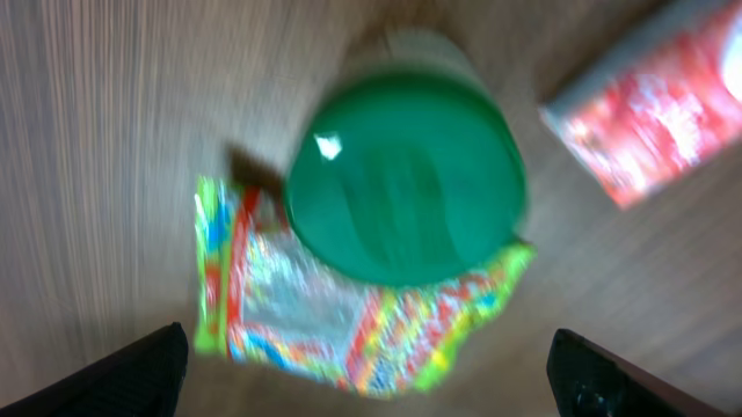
Say how the jaws should travel, in their own frame, to arrive at the red packet seen at x=645, y=117. I need it in mm.
Answer: right 101 mm, then up 44 mm, then forward 67 mm
